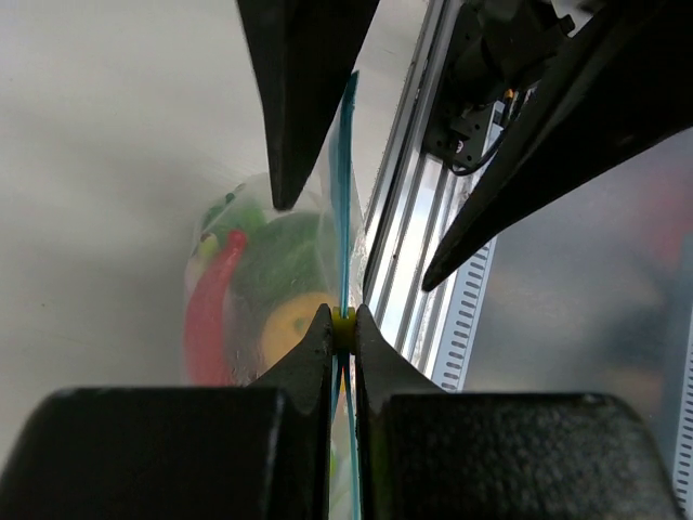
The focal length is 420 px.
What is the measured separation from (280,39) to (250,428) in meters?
0.095

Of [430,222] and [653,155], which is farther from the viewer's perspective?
[653,155]

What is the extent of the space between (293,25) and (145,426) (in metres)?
0.096

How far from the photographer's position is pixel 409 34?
1.532ft

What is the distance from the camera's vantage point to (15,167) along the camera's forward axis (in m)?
0.329

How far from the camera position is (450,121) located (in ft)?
1.487

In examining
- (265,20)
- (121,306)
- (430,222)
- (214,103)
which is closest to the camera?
(265,20)

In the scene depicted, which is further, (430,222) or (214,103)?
(430,222)

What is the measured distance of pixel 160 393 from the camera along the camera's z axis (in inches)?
1.36

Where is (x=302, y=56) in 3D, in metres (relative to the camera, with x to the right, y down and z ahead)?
(-0.012, -0.053, 0.108)

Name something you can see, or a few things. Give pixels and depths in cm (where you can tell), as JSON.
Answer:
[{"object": "food", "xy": [255, 293]}, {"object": "zipper", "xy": [347, 195]}, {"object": "zip-top bag", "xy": [218, 233], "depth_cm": 36.8}]

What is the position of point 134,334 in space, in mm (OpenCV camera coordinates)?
(-178, 58, 347)

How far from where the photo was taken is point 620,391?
51.8 centimetres

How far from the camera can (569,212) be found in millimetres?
518

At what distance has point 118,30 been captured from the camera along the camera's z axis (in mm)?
365

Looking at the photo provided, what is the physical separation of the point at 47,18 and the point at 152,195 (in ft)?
0.542

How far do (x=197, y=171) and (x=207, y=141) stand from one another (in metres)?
0.030

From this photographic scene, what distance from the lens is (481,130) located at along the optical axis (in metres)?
0.473
